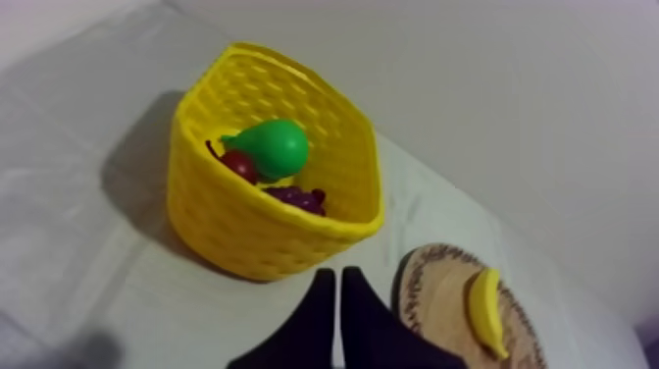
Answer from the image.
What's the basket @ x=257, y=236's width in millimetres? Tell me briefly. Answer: About 156 millimetres across.
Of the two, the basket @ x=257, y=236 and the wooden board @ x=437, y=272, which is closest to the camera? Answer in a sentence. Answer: That would be the basket.
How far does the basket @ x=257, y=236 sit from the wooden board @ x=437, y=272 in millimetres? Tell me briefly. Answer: Around 287 millimetres, point to point.
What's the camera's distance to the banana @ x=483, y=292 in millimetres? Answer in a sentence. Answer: I'd say 447 millimetres.
